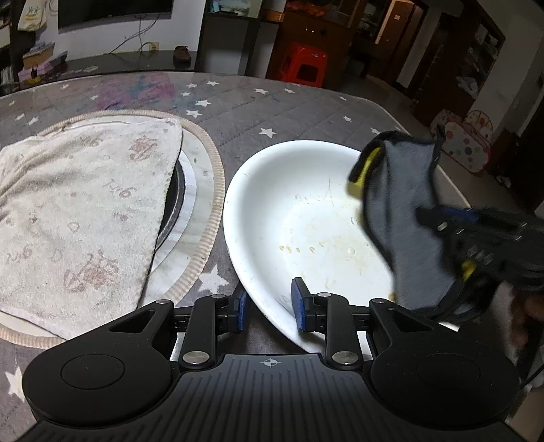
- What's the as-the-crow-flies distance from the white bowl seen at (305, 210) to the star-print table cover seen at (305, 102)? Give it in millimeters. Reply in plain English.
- The direct distance between the white bowl seen at (305, 210) and the star-print table cover seen at (305, 102) works out to 311 mm.
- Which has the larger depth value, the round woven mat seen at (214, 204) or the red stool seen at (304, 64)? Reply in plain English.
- Given the round woven mat seen at (214, 204) and the red stool seen at (304, 64), the farther one from the lens is the red stool.
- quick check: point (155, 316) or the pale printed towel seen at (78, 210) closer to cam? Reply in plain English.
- Of point (155, 316) and the pale printed towel seen at (78, 210), the shallower in depth is point (155, 316).
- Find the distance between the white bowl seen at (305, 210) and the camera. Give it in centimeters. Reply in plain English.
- The distance from the camera to the white bowl seen at (305, 210) is 22.6 cm.
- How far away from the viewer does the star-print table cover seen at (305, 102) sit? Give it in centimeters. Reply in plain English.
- Along the camera's viewing axis, the star-print table cover seen at (305, 102) is 44.2 cm out.
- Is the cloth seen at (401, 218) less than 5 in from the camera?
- no
